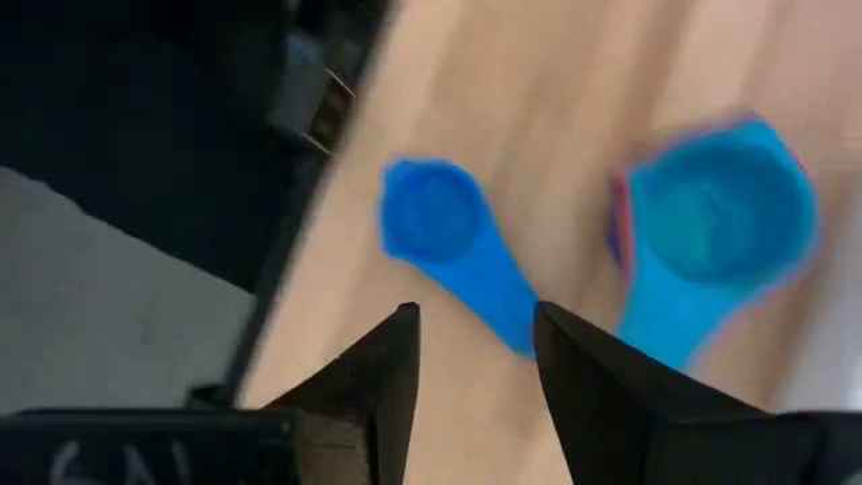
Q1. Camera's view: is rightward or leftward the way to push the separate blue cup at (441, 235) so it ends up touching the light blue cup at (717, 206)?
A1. rightward

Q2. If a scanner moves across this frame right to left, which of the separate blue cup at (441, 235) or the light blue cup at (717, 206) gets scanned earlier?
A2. the light blue cup

